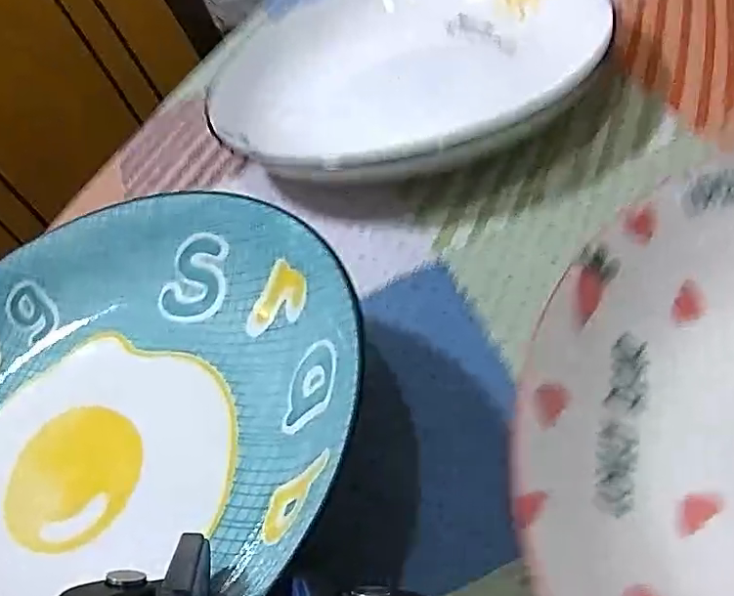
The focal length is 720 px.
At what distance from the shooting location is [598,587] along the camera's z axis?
146 millimetres

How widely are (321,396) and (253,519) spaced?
0.106ft

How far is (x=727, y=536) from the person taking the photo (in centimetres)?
14.9

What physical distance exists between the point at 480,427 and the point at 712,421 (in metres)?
0.073

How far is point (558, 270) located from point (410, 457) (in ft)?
0.282

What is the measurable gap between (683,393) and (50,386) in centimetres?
18.8

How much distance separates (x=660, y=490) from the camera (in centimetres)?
15.8

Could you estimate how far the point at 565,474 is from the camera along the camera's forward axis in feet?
0.524

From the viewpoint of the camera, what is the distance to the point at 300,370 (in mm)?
178

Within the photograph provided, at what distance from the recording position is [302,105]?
37.1cm

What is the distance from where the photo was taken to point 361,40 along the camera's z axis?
1.297 ft

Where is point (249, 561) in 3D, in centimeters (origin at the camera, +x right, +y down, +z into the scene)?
(-2.4, 5.5, 14.5)

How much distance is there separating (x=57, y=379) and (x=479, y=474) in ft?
0.444

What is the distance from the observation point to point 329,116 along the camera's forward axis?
0.361 meters

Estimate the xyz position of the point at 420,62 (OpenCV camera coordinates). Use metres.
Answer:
(0.031, -0.124, 0.370)

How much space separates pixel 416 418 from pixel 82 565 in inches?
4.29

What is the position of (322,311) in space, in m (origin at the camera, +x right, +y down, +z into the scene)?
(-0.011, 0.003, 0.178)

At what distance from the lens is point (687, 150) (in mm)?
271

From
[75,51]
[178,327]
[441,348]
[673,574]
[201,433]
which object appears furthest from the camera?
[75,51]

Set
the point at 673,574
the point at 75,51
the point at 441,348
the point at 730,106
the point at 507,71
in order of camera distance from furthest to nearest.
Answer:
the point at 75,51 → the point at 507,71 → the point at 730,106 → the point at 441,348 → the point at 673,574

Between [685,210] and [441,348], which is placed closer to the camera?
[685,210]

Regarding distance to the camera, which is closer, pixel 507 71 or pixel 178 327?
pixel 178 327
